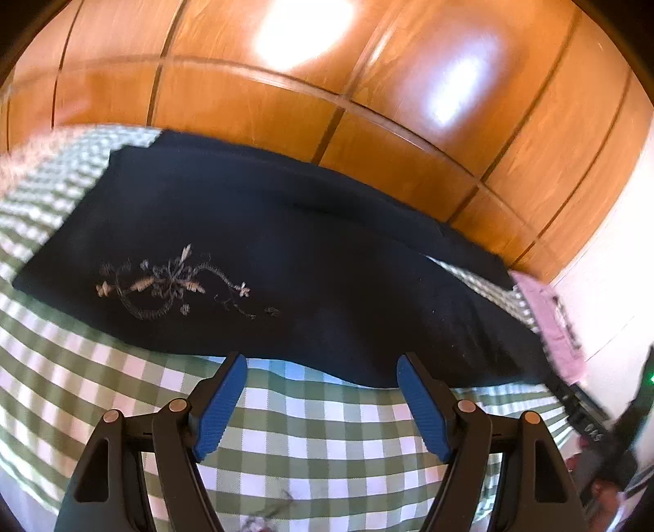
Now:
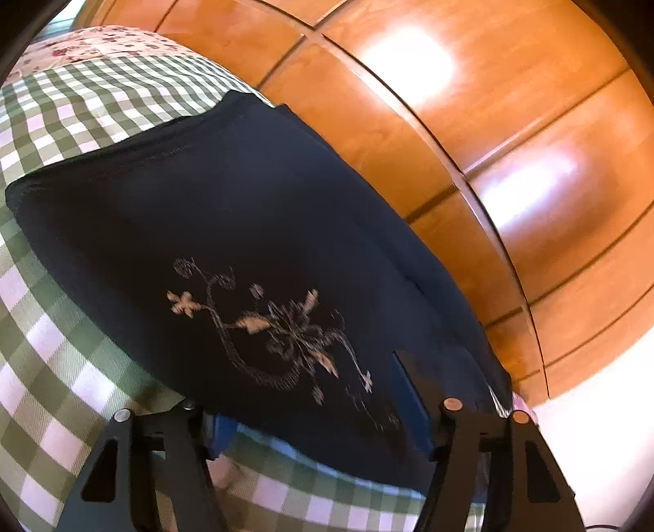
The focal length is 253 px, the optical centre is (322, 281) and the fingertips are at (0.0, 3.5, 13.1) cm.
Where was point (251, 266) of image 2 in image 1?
[142, 252]
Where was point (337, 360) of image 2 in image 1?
[202, 282]
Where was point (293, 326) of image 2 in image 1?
[171, 274]
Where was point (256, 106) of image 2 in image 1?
[131, 153]
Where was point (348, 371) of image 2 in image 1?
[215, 286]
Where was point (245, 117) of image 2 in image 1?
[126, 164]
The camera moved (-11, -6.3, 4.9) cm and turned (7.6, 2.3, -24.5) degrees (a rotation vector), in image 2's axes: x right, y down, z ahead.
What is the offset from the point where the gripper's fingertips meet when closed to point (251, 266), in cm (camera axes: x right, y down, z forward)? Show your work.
Match in image 1: (142, 252)
Lens distortion: too large to triangulate
Estimated depth ≈ 15.4 cm
Right of the camera ≈ -4.5 cm
Down from the camera ≈ -0.9 cm
Offset = (right, down, depth) − fingertips = (-4.5, -0.9, 15.4) − (0.0, 3.5, 13.1) = (-4.5, -4.4, 2.3) cm
Is that point where the fingertips would close? no
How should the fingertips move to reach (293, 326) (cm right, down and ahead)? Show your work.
Match in image 1: (171, 274)
Lens distortion: too large to triangulate
Estimated depth ≈ 15.4 cm
Right of the camera = (x − centre x) × depth ÷ focal length = (293 − 322) × 15.4 ÷ 253 = -1.8 cm
Down from the camera = (y − centre y) × depth ÷ focal length = (326 − 281) × 15.4 ÷ 253 = 2.7 cm
Offset = (right, down, depth) − fingertips = (-1.8, 2.7, 15.4) − (0.0, 3.5, 13.1) = (-1.8, -0.8, 2.3) cm
Is that point where the fingertips would close? no
